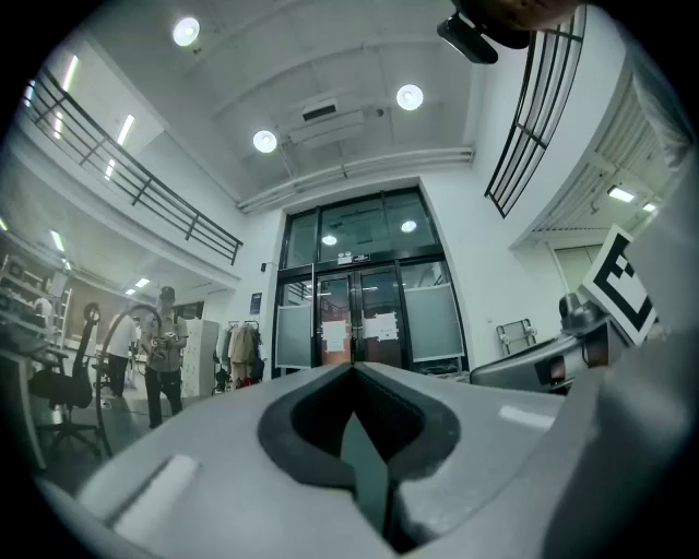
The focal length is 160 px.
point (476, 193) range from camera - 272 cm.
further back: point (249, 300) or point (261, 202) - Point (261, 202).
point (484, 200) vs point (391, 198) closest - Point (484, 200).
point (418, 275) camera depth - 285 cm.
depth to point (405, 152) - 300 cm.
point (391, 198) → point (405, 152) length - 111 cm.
